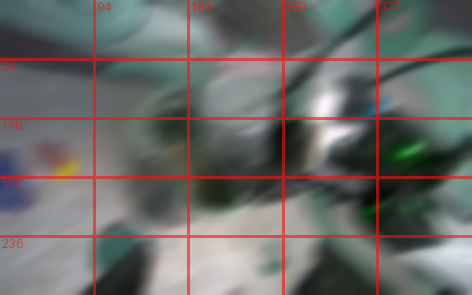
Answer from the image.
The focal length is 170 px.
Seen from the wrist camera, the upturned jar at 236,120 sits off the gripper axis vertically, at four centimetres up.
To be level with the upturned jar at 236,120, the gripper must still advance nine centimetres.
